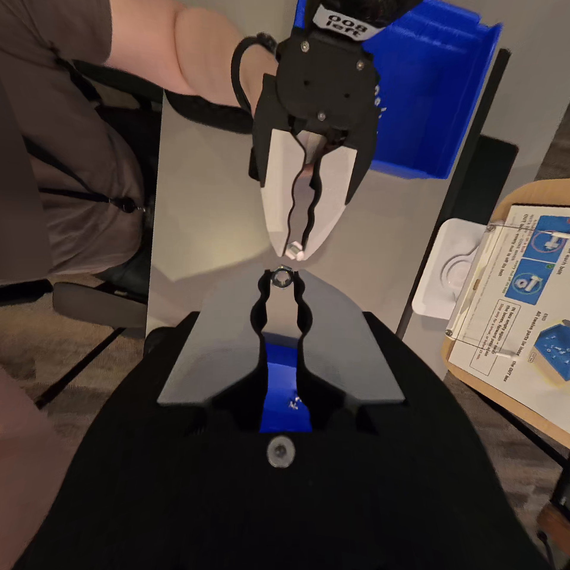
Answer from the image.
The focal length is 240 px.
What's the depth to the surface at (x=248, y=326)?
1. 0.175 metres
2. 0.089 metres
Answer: 2
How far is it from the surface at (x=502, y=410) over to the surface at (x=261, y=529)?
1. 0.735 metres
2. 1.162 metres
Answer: 2
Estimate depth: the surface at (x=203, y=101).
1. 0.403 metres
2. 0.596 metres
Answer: 1
